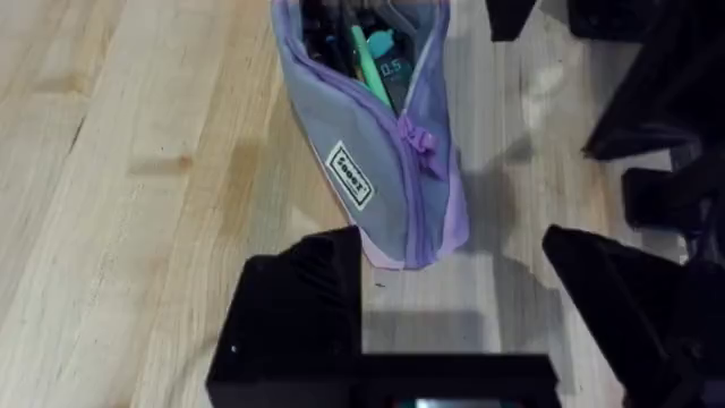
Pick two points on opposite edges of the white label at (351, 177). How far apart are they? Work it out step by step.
Actual size: about 3.9 cm
Edges: (331, 150), (368, 201)
Size in pixels = sqrt((368 - 331)^2 + (201 - 150)^2) = 63 px
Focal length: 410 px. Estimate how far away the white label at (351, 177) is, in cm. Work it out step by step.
Distance = focal length * actual size / size in pixels = 410 * 3.9 / 63 = 25.4 cm
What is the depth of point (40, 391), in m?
0.25
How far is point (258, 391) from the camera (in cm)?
11.2
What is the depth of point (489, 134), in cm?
31.9
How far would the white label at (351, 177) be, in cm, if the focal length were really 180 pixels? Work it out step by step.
Distance = focal length * actual size / size in pixels = 180 * 3.9 / 63 = 11.1 cm
